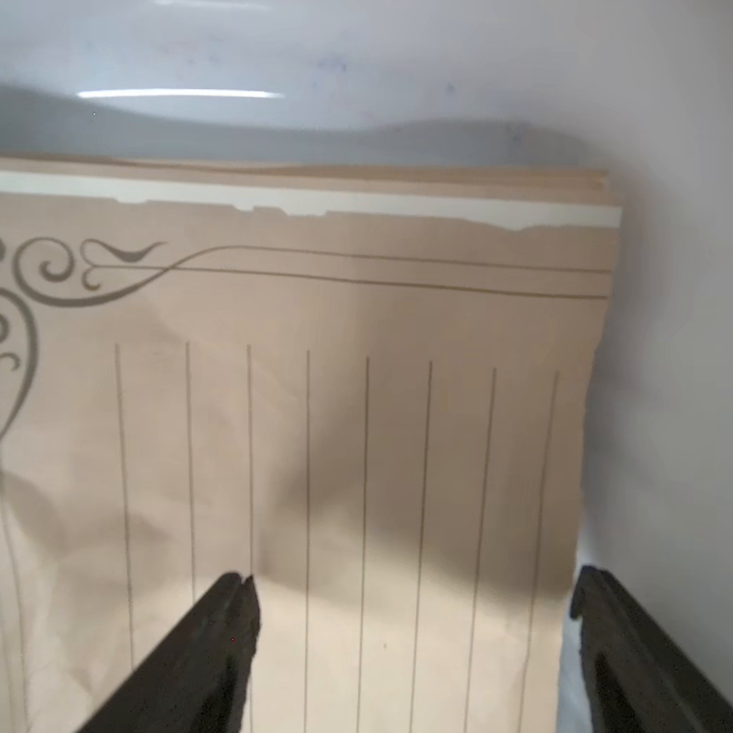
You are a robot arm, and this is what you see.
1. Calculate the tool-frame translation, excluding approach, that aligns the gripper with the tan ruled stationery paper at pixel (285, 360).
2.8 cm to the left, 3.7 cm up
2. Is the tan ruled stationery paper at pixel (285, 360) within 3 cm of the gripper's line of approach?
no
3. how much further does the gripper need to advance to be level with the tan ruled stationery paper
2.1 cm
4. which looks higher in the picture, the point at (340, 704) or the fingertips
the fingertips
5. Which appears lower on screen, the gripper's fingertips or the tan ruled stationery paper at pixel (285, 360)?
the gripper's fingertips
